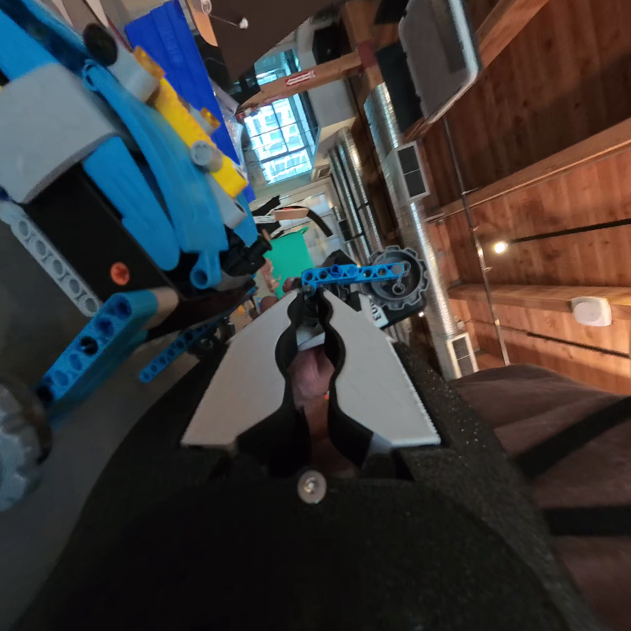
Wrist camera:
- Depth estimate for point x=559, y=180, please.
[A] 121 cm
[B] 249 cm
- B
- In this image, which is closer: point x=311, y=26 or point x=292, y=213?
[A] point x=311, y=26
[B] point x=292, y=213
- B
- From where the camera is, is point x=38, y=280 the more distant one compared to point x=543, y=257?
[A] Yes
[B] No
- B
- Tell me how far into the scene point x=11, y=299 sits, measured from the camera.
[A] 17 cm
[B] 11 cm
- B
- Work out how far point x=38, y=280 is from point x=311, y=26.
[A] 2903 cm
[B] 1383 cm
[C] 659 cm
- C
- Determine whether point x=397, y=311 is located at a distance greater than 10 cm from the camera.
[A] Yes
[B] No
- A
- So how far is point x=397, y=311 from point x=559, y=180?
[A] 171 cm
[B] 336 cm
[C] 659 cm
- B
